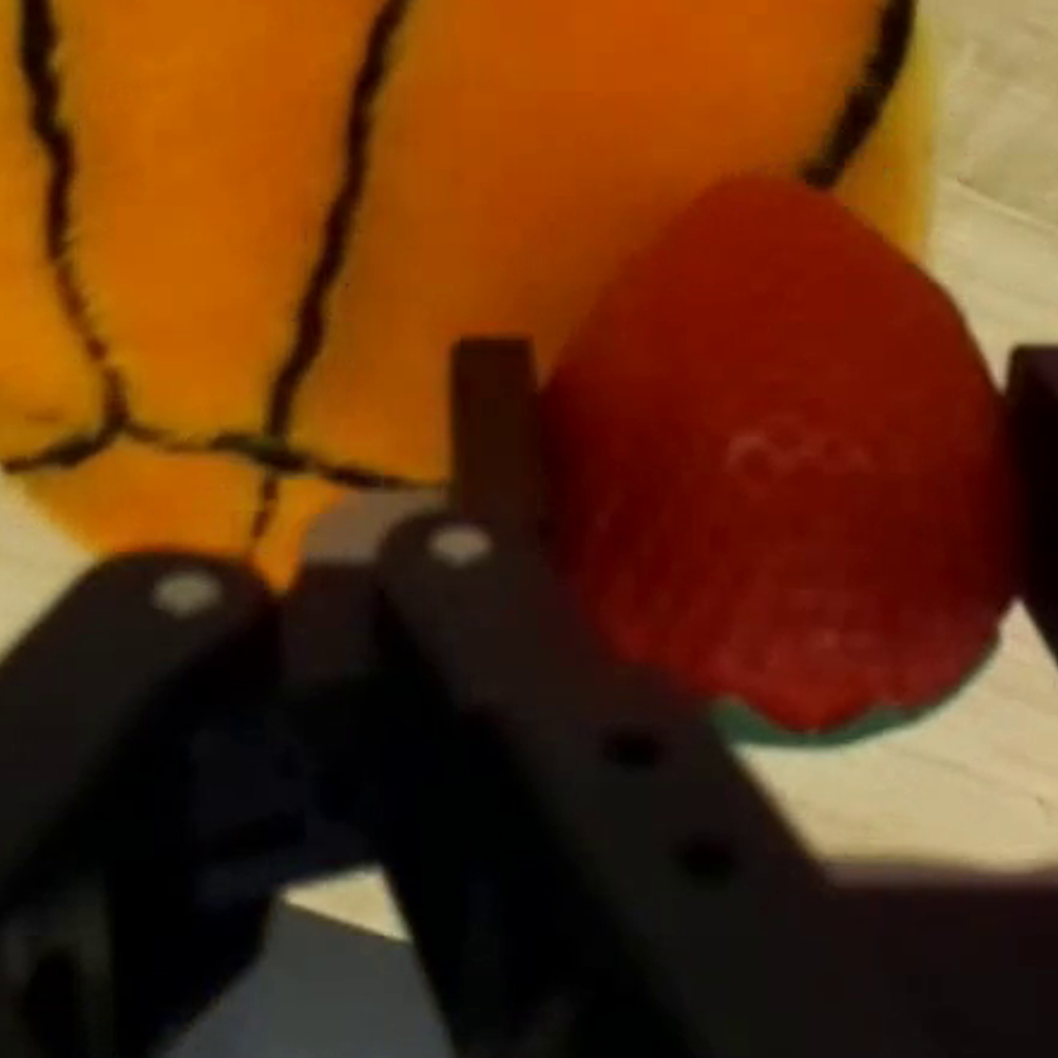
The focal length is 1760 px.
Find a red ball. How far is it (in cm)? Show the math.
Position in the image: (785, 457)
Endpoints: (594, 305), (987, 654)
Size in the image = √((987 - 594)² + (654 - 305)²) = 526 px
Actual size ≈ 4.4 cm
Depth = focal length · actual size / size in the image = 1760 · 4.4 / 526 = 14.7 cm
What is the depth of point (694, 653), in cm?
14.0
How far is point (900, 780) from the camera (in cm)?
41.1
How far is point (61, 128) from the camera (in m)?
0.173
